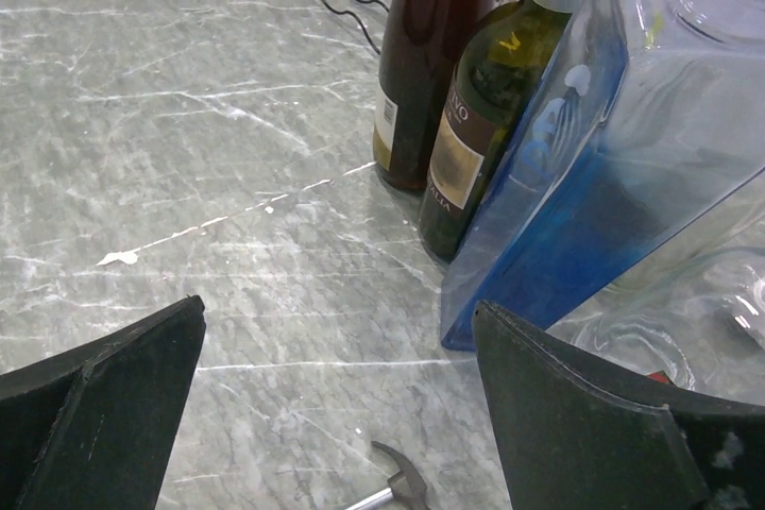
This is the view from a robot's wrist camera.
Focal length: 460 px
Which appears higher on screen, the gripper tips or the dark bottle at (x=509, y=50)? the dark bottle at (x=509, y=50)
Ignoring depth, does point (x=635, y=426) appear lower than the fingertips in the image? yes
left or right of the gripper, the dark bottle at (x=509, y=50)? right
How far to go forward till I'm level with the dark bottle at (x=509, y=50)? 147 mm
